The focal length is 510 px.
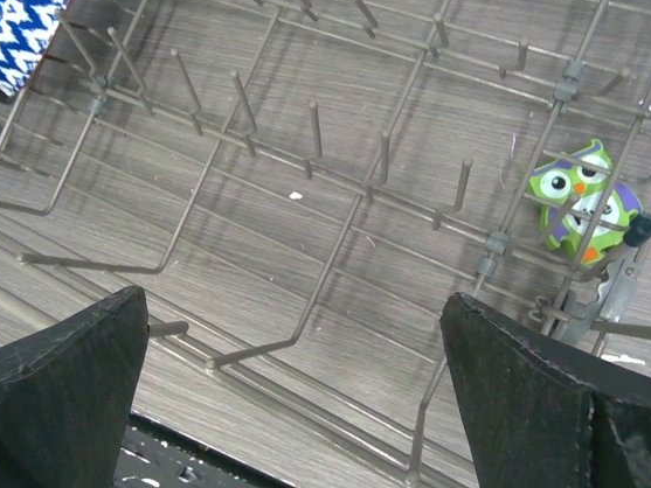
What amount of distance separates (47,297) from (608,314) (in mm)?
398

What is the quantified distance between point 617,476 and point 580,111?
0.941 ft

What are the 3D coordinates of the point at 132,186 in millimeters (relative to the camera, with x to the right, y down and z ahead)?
(-155, -46, 400)

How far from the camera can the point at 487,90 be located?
1.148 ft

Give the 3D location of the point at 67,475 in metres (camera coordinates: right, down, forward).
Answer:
(-0.051, 0.046, 0.096)

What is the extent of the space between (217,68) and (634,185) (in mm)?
306

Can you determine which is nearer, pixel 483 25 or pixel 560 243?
pixel 560 243

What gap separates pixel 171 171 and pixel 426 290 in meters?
0.215

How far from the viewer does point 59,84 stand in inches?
16.82

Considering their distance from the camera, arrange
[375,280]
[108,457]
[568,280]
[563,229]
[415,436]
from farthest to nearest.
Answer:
[375,280] > [563,229] > [568,280] > [415,436] > [108,457]

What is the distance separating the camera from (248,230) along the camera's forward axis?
36.9 cm

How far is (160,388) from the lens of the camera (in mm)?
372

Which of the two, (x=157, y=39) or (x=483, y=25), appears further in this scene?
(x=157, y=39)

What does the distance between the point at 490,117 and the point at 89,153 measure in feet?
1.037

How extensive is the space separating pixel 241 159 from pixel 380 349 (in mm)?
174

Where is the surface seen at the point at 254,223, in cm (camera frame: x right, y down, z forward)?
(-5.3, -1.5, 37.4)

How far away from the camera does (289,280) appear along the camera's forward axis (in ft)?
1.189

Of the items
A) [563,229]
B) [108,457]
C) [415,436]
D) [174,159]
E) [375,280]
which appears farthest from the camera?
[174,159]

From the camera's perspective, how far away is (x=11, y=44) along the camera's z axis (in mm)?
312

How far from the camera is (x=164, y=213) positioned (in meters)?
0.391

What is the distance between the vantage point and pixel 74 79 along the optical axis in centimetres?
42.5

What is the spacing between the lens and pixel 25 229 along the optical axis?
16.15 inches

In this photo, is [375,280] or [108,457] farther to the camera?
[375,280]
